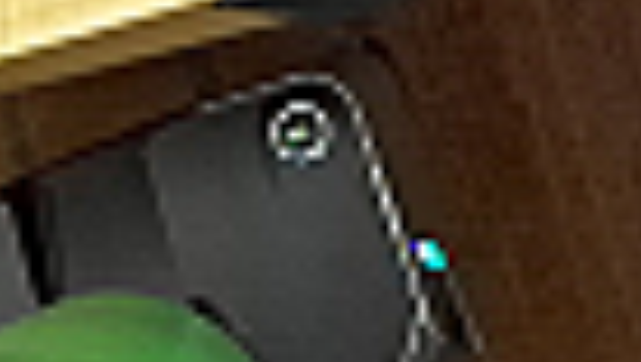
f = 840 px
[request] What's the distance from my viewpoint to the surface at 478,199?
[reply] Depth: 105.4 cm.
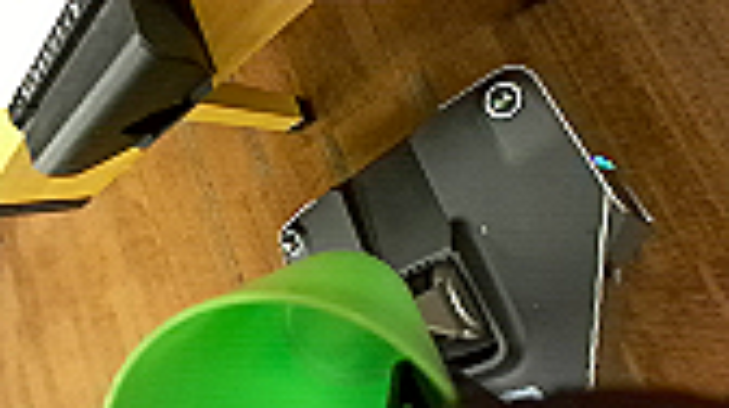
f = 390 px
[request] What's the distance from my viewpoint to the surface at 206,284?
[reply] Depth: 160.1 cm.
